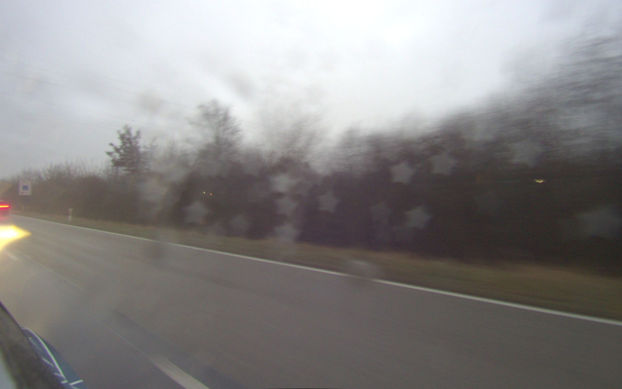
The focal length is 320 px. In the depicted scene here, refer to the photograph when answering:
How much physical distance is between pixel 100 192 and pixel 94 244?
2528 centimetres

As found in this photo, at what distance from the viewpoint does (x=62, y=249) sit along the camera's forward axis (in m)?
10.1

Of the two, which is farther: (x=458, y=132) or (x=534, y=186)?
(x=458, y=132)

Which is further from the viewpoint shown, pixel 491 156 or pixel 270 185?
pixel 270 185

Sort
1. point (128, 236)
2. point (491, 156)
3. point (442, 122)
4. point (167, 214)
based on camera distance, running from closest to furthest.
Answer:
1. point (491, 156)
2. point (442, 122)
3. point (128, 236)
4. point (167, 214)

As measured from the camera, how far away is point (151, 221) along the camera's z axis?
22068 mm

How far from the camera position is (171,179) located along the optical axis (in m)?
21.2

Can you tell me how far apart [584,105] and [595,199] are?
284cm

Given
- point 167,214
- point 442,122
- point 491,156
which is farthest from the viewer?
point 167,214

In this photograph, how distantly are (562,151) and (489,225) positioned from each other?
2527 mm

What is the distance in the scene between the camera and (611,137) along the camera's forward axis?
24.7ft

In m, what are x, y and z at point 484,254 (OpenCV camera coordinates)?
(4.81, 1.60, 8.70)

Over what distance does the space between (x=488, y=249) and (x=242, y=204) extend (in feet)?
33.6

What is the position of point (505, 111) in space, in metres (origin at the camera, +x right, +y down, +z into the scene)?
(5.74, -2.28, 9.32)

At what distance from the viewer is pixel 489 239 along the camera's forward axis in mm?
8865

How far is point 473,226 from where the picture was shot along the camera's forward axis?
347 inches

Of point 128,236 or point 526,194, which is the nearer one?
point 526,194

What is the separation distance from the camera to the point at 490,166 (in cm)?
878

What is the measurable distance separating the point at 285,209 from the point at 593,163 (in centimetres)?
1051

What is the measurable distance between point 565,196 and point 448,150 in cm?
316

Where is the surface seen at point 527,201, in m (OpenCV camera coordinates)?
(6.86, 0.24, 10.01)

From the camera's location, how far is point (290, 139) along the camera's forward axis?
671 inches

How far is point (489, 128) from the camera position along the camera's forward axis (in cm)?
889
